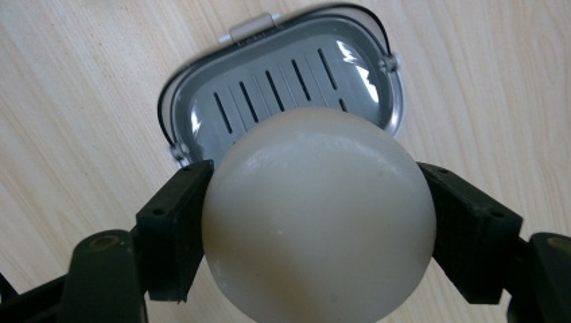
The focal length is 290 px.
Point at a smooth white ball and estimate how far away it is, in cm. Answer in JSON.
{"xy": [319, 218], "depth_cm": 7.4}
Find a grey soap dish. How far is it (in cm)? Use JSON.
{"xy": [311, 59], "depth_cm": 19.3}
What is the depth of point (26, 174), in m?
0.202
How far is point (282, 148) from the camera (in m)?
0.072
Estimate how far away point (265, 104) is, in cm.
19.9
